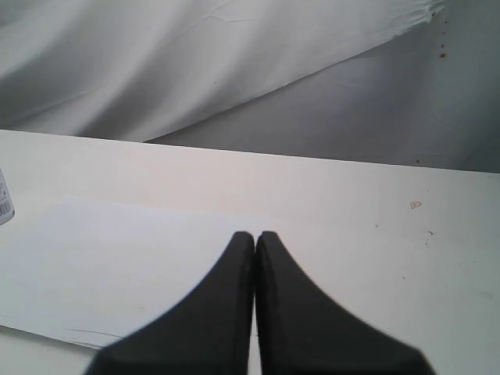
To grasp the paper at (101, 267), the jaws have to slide left.
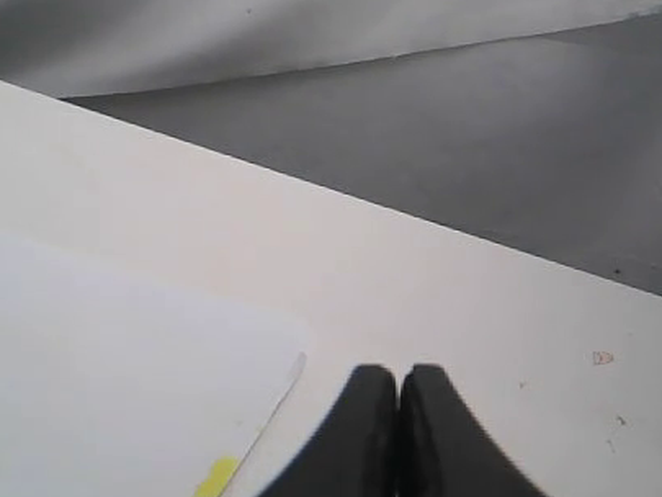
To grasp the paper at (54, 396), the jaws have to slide left.
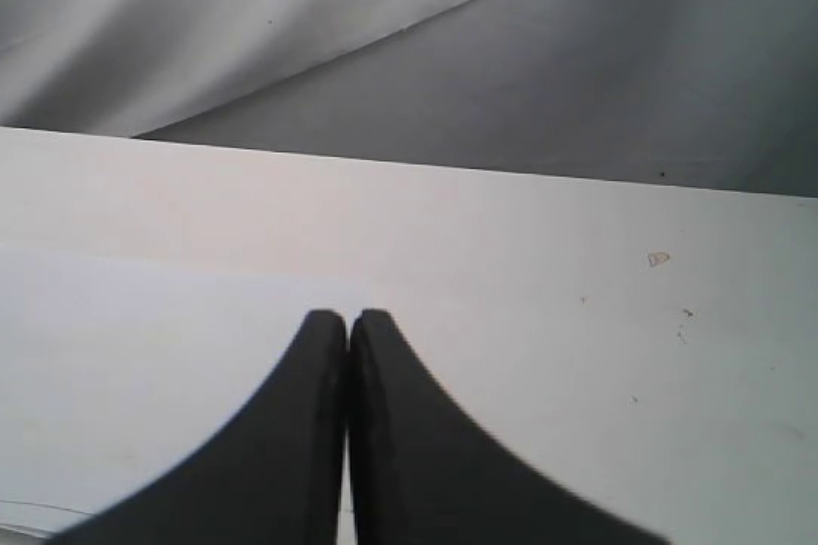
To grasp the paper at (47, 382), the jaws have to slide left.
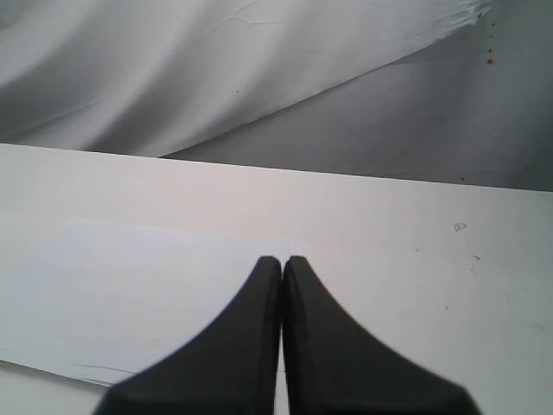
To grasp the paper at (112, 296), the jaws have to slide left.
